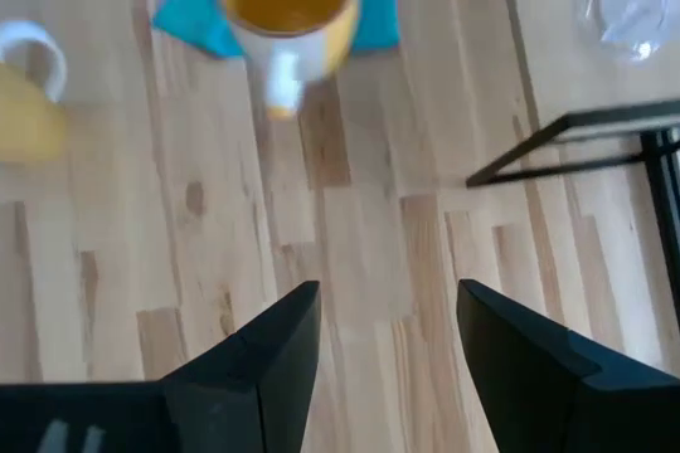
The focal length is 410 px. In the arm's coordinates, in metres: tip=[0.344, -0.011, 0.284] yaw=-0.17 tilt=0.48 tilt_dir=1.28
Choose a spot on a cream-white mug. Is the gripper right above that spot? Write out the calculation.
Cream-white mug: at (8, 101)
Where the gripper would land: (348, 280)
Error right in the picture ≈ -0.262 m
Error up in the picture ≈ 0.136 m
Picture right, in the arm's axes = (cos(yaw), sin(yaw)) = (cos(-0.17), sin(-0.17)) = (0.986, -0.169)
Picture up, in the arm's axes = (-sin(yaw), cos(yaw)) = (0.169, 0.986)
Move = error right × picture right + error up × picture up = -0.262 × (0.986, -0.169) + 0.136 × (0.169, 0.986) = (-0.235, 0.178) m
New position = tip + move = (0.344, -0.011) + (-0.235, 0.178) = (0.109, 0.167) m
Length of the move = √((-0.235)² + 0.178²) = 0.295 m
Lined up (within 0.02 m)? 0.295 ≥ 0.02, so no
